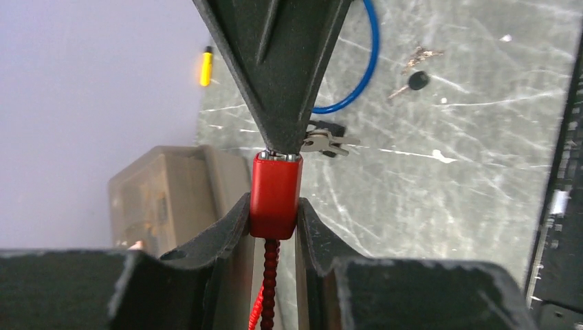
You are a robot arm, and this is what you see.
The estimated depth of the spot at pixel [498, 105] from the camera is 40 cm.
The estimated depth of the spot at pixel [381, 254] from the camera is 47 cm.
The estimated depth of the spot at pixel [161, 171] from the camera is 49 cm.
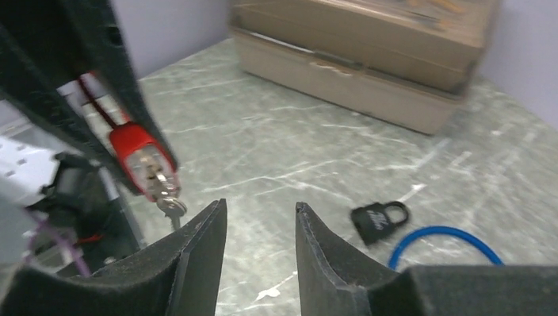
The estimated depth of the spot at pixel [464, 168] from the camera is 59 cm.
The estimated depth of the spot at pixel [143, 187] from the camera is 16 cm.
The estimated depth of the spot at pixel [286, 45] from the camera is 59 cm.
